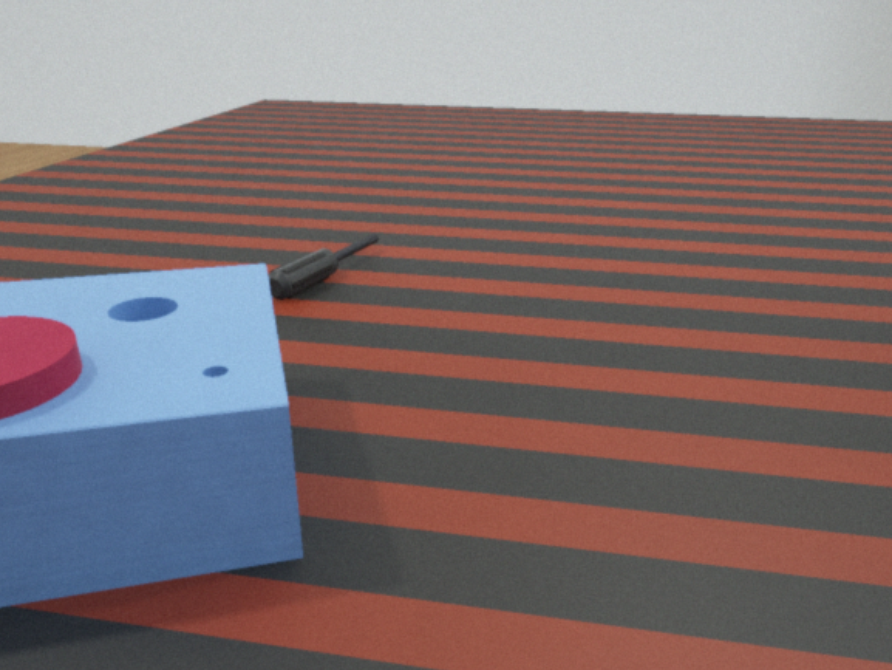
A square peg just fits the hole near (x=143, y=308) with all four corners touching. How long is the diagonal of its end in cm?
2.3

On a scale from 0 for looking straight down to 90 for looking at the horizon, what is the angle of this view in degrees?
66

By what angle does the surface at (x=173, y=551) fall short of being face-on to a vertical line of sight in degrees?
90

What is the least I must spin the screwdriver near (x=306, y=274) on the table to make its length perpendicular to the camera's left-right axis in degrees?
26

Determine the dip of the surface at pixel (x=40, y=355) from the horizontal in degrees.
0

